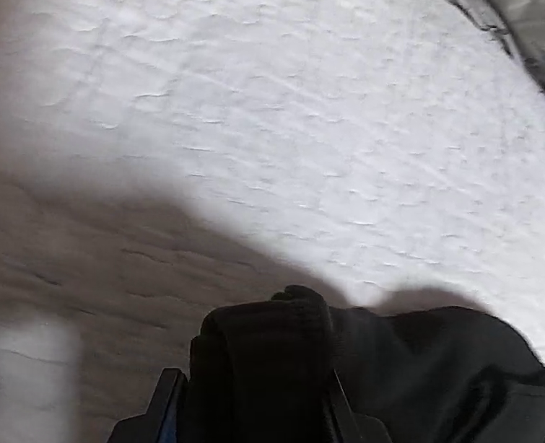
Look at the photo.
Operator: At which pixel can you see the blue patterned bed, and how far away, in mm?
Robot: The camera can't see the blue patterned bed from here.
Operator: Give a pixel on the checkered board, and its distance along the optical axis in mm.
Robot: I don't see the checkered board anywhere in the frame.
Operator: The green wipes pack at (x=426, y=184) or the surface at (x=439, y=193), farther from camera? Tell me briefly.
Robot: There isn't a green wipes pack in this view.
